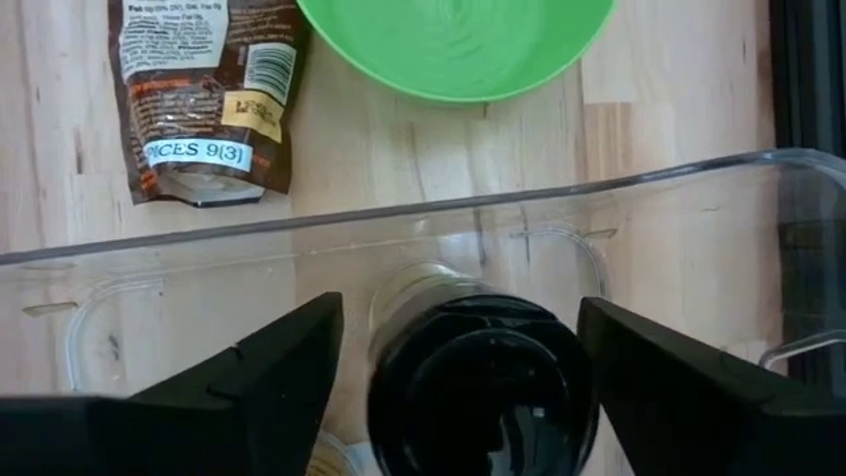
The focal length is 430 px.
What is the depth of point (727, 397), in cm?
6.0
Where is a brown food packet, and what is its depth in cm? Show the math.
Position in the image: (206, 54)
Edge pixels: (118, 103), (292, 103)
Apparent size = 292 - 118 = 174 px
Real size ≈ 6.3 cm
Depth = focal length · real size / apparent size = 430 · 6.3 / 174 = 15.6 cm
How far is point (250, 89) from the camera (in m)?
0.155
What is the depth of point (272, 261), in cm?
18.0
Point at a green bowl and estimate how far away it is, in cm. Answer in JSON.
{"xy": [451, 50], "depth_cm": 18.4}
